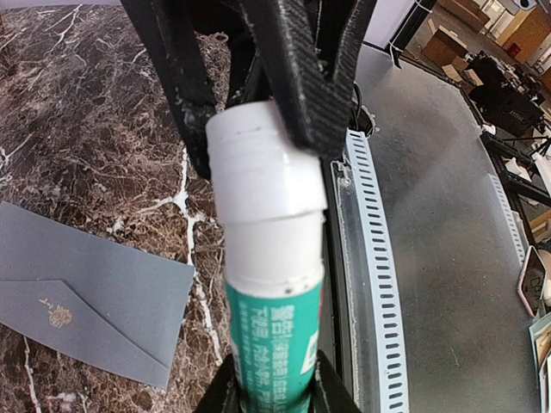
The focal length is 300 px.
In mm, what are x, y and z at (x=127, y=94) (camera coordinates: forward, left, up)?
(327, 178, 144)

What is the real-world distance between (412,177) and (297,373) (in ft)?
1.309

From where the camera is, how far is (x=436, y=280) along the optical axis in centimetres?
32.1

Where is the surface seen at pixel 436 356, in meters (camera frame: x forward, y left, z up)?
(0.270, -0.192, -0.169)

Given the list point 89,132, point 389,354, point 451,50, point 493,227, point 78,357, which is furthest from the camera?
point 451,50

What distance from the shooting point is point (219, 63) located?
0.403 m

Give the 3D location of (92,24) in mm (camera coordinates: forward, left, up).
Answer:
(384, 307, 321)

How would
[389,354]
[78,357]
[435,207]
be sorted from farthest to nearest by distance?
[435,207]
[389,354]
[78,357]

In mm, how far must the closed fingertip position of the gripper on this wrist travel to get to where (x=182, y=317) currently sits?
157

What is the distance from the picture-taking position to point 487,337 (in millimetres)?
301

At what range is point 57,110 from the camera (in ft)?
0.938

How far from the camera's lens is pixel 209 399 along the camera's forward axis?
6.3 cm

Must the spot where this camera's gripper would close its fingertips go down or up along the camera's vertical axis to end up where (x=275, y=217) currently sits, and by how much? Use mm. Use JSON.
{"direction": "up", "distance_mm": 52}

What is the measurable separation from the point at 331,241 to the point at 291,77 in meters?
0.273

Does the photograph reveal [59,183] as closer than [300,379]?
No

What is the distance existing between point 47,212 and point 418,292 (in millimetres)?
406

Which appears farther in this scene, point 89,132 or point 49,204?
point 89,132

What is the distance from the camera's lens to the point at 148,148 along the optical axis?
298 mm

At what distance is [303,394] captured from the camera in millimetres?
67

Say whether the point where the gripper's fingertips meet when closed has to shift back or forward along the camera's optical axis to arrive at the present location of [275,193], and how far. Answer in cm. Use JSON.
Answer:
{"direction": "back", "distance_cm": 4.0}

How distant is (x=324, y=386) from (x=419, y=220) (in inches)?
13.77

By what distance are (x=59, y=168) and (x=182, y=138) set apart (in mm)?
276

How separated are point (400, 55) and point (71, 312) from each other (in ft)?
2.640

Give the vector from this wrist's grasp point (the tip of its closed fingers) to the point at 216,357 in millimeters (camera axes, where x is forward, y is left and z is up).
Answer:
(129, 45, -70)

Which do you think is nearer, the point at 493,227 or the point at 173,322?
the point at 173,322

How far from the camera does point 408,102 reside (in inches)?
19.96

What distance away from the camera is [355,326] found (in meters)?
0.265
